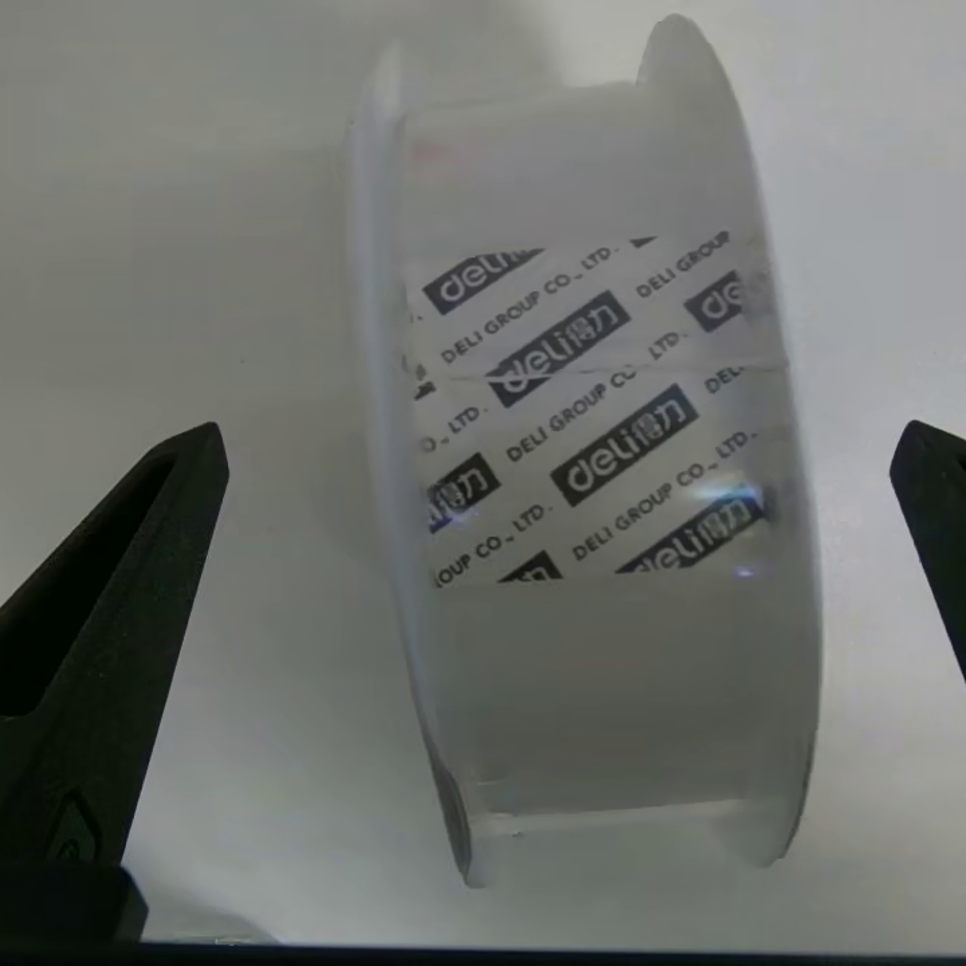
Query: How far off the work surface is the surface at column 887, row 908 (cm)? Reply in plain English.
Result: Its height is 0.0 cm.
